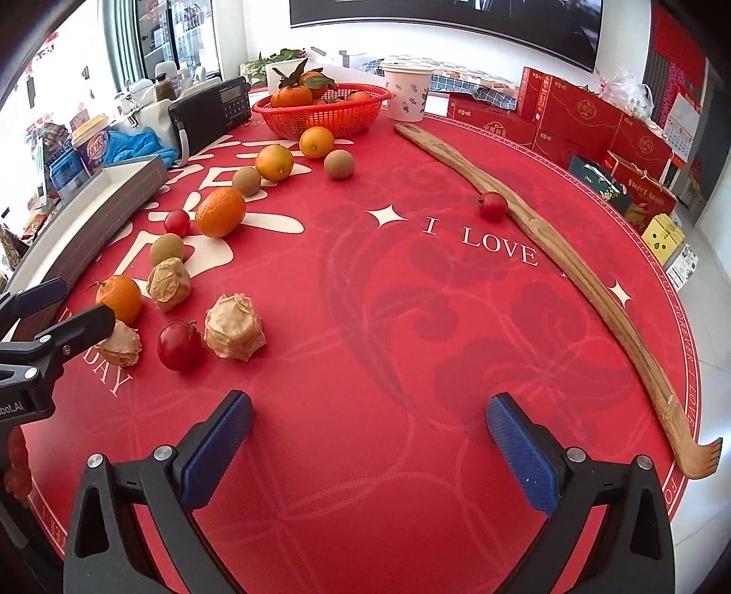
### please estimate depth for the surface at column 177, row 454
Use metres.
0.063 meters

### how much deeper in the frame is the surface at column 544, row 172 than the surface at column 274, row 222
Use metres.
0.075 meters

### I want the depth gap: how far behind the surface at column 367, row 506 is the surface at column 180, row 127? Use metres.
0.142 meters

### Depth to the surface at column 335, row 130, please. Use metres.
0.257 meters

